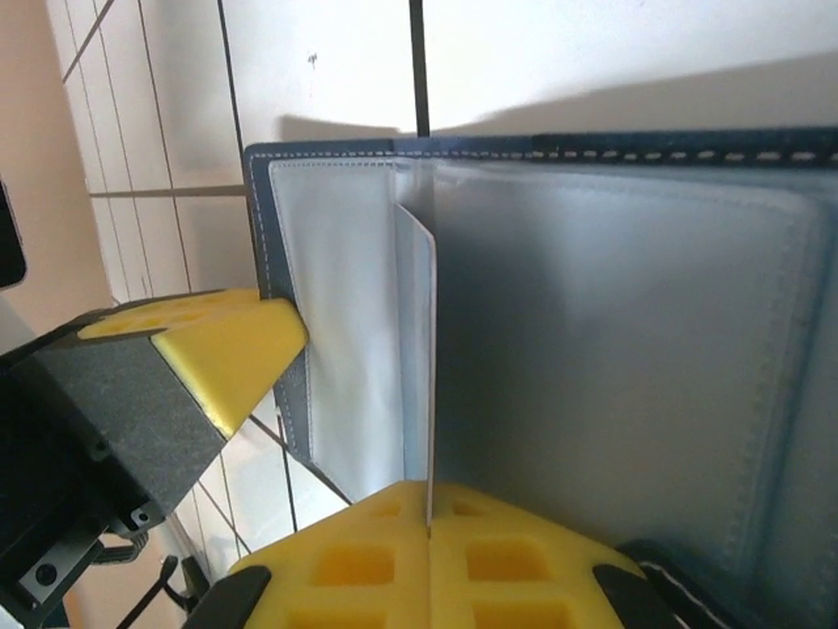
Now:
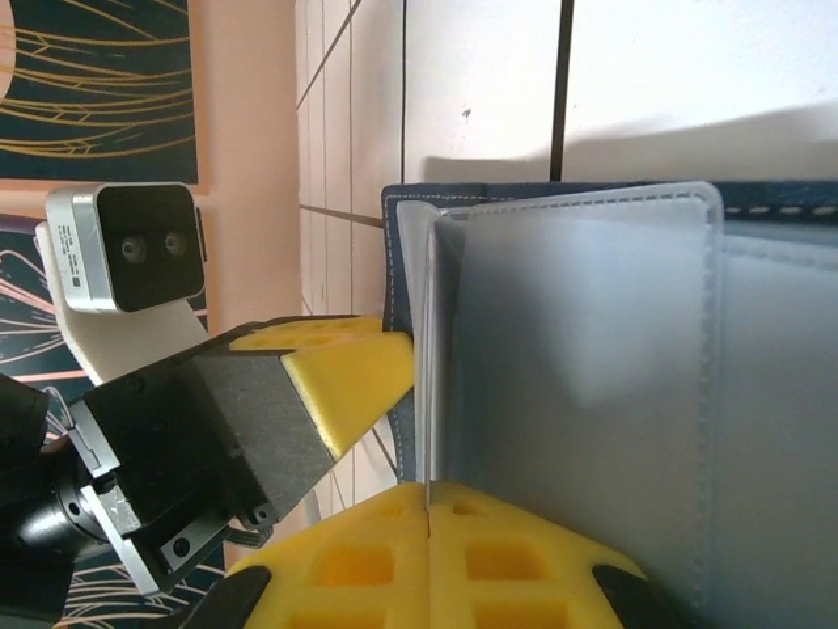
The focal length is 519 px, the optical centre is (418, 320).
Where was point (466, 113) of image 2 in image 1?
[312, 58]
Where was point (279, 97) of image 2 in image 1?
[35, 65]
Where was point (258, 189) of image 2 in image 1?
[29, 178]
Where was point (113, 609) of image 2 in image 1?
out of view
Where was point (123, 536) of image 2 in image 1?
out of view
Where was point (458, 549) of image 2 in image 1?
on the gripper
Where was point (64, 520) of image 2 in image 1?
out of view
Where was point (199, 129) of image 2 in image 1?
out of view
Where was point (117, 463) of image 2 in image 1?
out of view
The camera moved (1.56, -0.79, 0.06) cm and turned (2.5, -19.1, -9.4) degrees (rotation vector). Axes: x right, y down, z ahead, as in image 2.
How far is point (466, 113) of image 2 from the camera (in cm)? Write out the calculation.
Match in image 1: (312, 58)
Lens distortion: small
With the camera's turn undone = (312, 58) rotated by (-2.5, 19.1, 9.4) degrees = (528, 86)
Shift in x = 528 - 466 = 62 px
Pixels from centre = 528 - 418 = 110 px
Depth = (focal length × move right - pixels from centre × move ahead) / shift = (519 × 1.56 - 110 × 0.06) / 62 = (809.64 - 6.6) / 62 = 803.04 / 62 = 13.0 cm
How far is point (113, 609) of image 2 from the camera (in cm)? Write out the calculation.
Match in image 1: out of view, so can't triangulate
Estimated depth ≈ 60.9 cm
